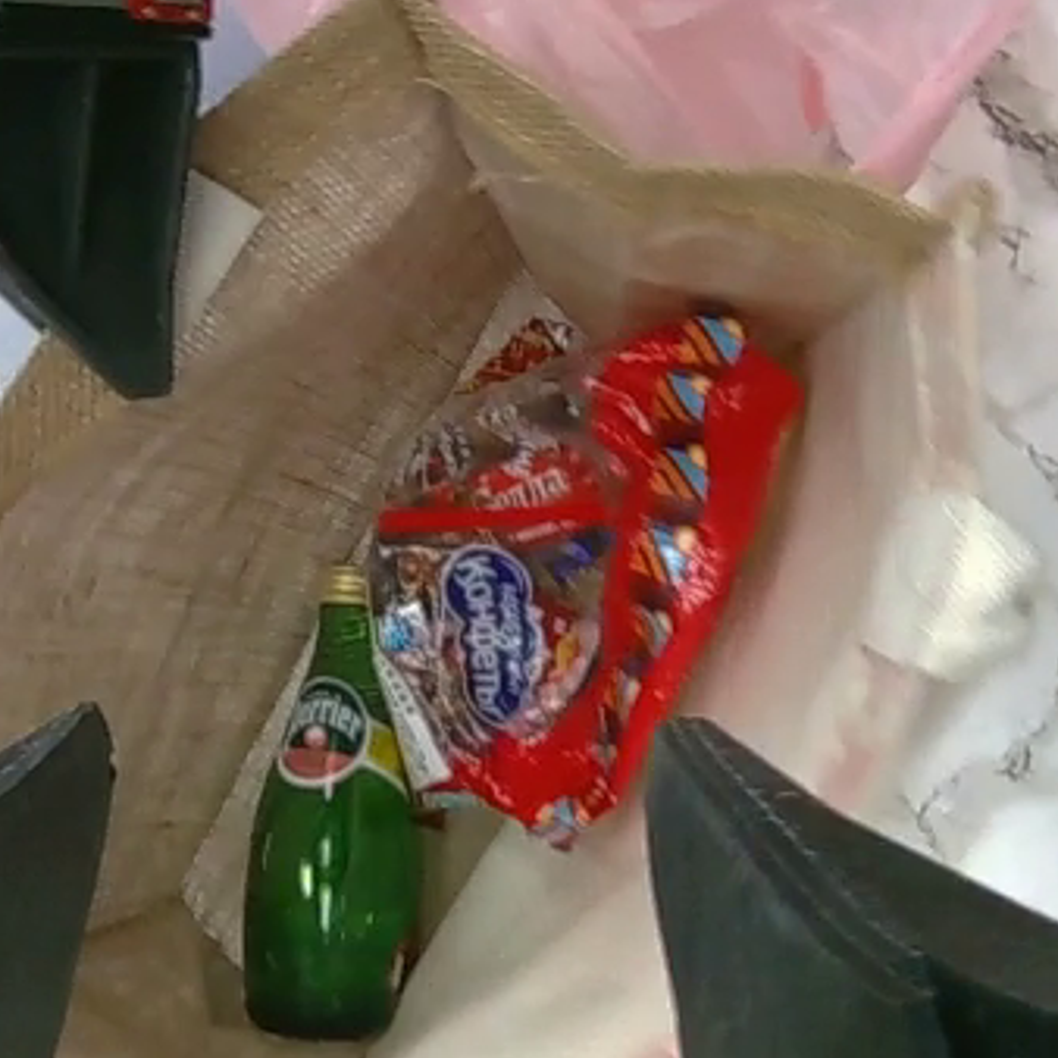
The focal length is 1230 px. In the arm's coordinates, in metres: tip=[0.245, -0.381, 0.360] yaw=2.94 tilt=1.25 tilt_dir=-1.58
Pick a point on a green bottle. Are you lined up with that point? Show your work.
Green bottle: pixel (330, 849)
Going straight down, the gripper lands at: (906, 914)
Error right in the picture ≈ -0.204 m
Error up in the picture ≈ 0.029 m
Picture right, in the arm's axes = (cos(yaw), sin(yaw)) = (cos(2.94), sin(2.94)) = (-0.980, 0.200)
Picture up, in the arm's axes = (-sin(yaw), cos(yaw)) = (-0.200, -0.980)
Move = error right × picture right + error up × picture up = -0.204 × (-0.980, 0.200) + 0.029 × (-0.200, -0.980) = (0.194, -0.069) m
Goal = tip + move = (0.245, -0.381) + (0.194, -0.069) = (0.439, -0.450) m
Distance to move = √(0.194² + (-0.069)²) = 0.206 m
Lined up (within 0.02 m)? 0.206 ≥ 0.02, so no
